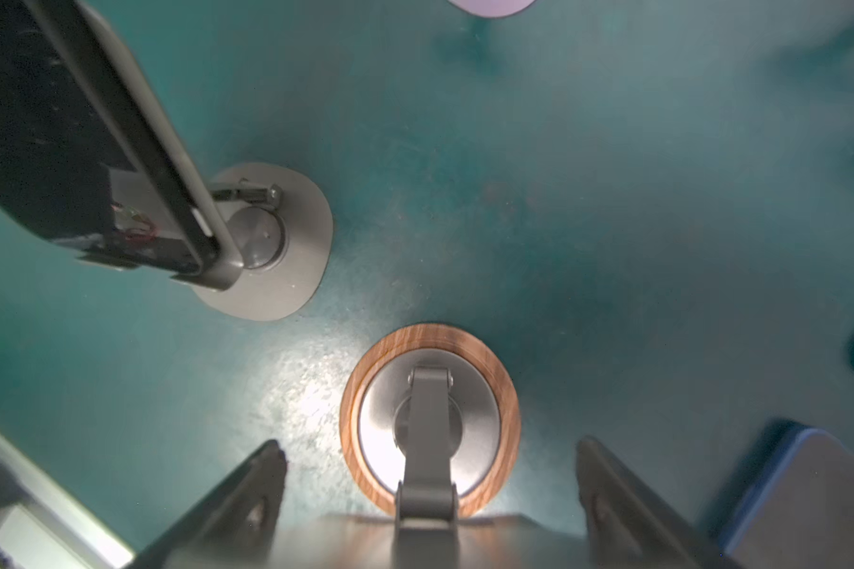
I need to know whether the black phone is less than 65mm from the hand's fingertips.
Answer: No.
